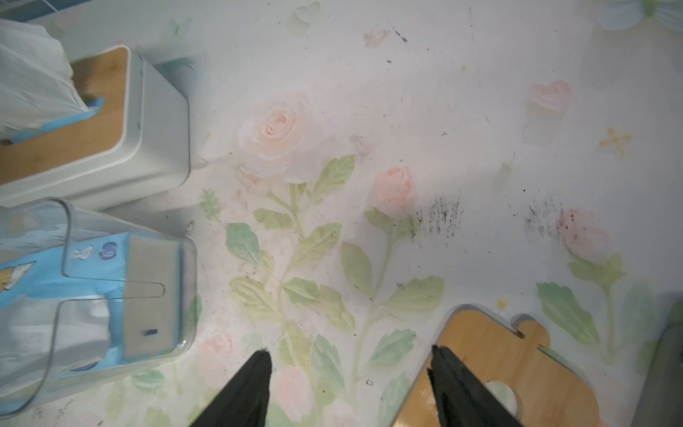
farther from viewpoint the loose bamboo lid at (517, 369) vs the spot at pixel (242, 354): the spot at pixel (242, 354)
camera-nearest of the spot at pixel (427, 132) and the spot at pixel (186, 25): the spot at pixel (427, 132)
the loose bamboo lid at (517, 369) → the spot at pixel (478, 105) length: 9 inches
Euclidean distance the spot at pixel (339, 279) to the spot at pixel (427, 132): 6 inches
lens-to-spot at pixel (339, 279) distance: 9 inches
